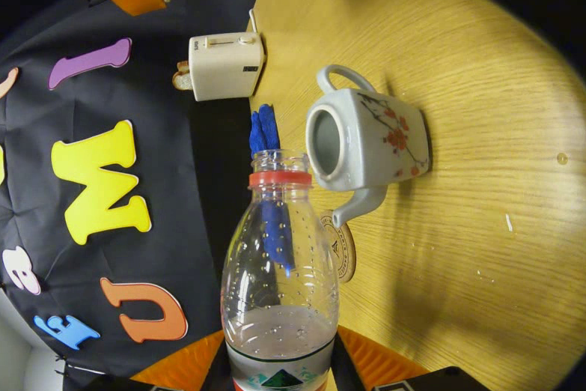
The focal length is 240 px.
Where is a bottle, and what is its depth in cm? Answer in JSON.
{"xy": [278, 285], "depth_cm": 9.3}
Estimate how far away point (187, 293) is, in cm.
65.3
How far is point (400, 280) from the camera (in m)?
0.18
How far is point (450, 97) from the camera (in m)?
0.09
